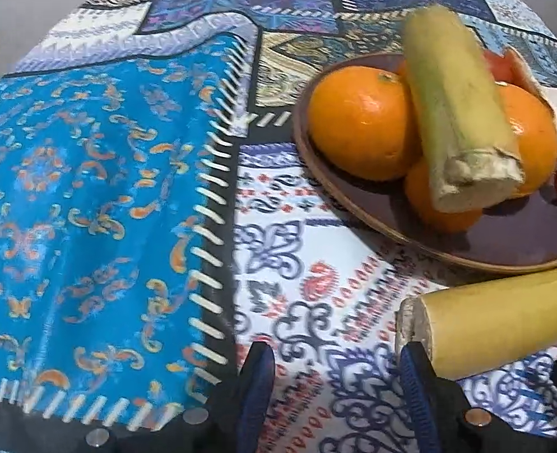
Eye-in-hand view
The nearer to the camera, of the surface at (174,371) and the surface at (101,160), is the surface at (174,371).
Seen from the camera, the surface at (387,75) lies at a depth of 14.7 cm.
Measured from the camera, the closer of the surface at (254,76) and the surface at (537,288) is the surface at (537,288).
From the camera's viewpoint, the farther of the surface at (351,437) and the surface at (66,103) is the surface at (66,103).
